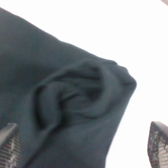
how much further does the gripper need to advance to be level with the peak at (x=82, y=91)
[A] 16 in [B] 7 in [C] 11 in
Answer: [B]
